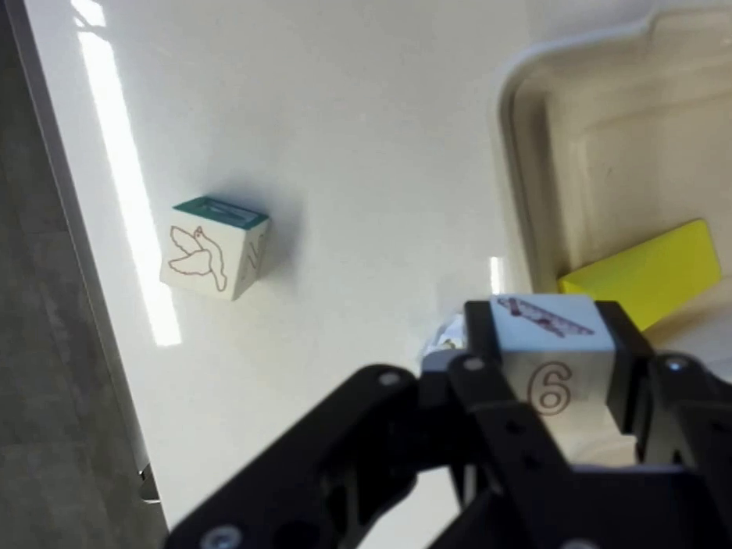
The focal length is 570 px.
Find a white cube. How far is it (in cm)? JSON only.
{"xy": [215, 233], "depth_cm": 21.5}
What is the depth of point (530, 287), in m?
0.216
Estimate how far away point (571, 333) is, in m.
0.148
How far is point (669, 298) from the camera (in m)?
0.236
